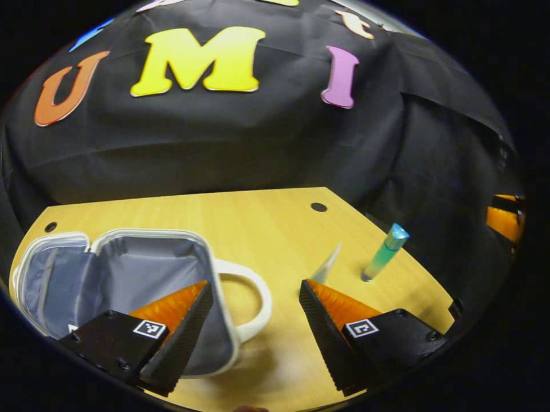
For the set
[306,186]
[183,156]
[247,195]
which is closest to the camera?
[183,156]

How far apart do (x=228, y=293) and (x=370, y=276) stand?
0.26 meters

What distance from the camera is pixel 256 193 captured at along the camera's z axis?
58.3 centimetres

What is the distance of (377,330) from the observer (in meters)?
0.06

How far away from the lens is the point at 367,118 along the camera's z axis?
0.60 m

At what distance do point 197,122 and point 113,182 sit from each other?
12.57 inches

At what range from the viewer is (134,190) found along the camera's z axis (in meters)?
0.43

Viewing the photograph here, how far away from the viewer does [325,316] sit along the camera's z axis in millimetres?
87

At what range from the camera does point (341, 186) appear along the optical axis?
28.49 inches

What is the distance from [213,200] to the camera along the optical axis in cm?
50.4

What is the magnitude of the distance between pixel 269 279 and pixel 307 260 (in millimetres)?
94

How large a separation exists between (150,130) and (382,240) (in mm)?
707

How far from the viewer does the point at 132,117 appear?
312 mm

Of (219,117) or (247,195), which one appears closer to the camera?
(219,117)

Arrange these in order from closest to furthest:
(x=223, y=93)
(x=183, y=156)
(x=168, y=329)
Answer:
(x=168, y=329), (x=223, y=93), (x=183, y=156)

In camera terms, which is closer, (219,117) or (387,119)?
(219,117)

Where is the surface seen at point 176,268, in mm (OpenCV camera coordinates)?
(-162, 119, 258)

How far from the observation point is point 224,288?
25.5 cm

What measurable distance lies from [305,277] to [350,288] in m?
0.09

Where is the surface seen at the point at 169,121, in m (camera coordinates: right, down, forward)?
(-0.264, -0.252, 0.369)

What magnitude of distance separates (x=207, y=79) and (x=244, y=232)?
45.4cm

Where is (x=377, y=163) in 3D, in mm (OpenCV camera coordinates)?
(440, -204, 681)

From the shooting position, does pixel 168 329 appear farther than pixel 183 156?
No
